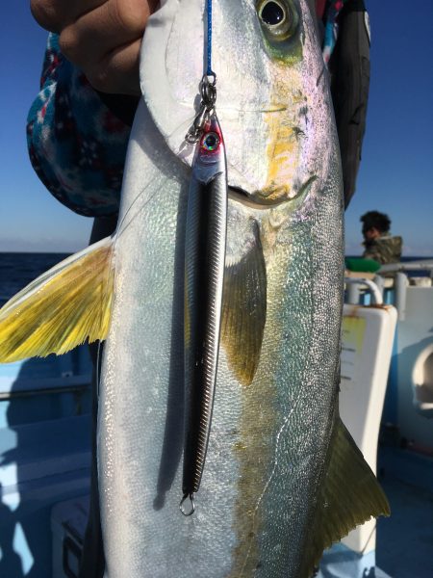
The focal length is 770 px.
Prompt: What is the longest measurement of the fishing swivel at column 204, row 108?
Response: 1.5 inches

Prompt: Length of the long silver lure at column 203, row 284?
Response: 8.4 inches

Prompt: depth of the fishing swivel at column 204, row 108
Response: 15.6 inches

